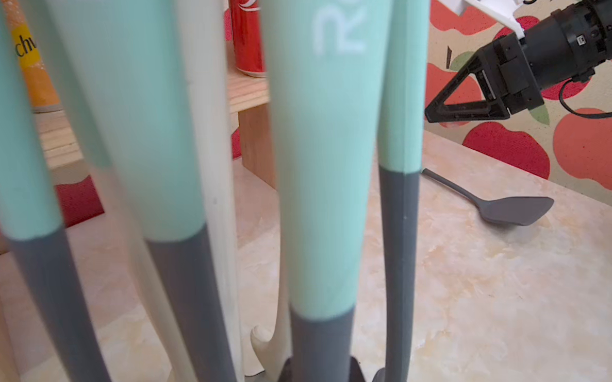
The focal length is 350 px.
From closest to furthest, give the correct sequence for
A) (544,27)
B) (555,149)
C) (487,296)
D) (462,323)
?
1. (544,27)
2. (462,323)
3. (487,296)
4. (555,149)

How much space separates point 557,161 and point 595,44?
0.496m

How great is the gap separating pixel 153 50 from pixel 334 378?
0.061 metres

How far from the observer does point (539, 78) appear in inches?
10.93

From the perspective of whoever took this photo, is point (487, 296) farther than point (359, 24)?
Yes

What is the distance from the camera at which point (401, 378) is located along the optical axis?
0.115 m

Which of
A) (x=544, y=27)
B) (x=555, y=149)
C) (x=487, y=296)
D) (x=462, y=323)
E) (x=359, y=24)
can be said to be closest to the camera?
(x=359, y=24)

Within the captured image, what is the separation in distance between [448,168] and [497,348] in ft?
1.146

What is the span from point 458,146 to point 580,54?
0.469m

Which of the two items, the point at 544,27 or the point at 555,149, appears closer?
the point at 544,27

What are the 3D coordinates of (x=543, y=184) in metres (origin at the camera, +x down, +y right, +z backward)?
(-0.013, 0.439, -0.618)

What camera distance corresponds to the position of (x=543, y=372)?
353 millimetres

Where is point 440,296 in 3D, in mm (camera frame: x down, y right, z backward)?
(120, 165, -422)

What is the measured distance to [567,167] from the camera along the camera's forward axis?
2.142ft

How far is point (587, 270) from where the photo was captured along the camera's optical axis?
1.513ft

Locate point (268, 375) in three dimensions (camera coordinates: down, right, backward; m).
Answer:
(0.165, -0.035, -0.339)

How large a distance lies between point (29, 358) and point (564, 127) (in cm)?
85.6

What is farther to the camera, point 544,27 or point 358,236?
point 544,27

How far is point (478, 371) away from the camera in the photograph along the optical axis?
0.353 metres

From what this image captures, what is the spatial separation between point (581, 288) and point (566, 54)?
31.8 centimetres

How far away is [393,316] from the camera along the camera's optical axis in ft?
0.336

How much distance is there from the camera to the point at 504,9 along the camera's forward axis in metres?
0.294

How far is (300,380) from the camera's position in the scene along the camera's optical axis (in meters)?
0.069
